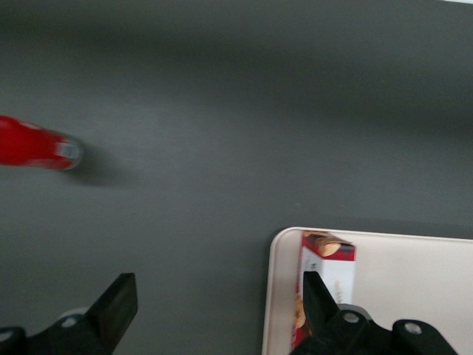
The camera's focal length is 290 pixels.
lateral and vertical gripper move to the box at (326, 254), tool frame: right 4.5 inches; down 2.3 inches
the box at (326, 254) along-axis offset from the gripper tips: 6.2 inches
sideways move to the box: right 4.5 inches
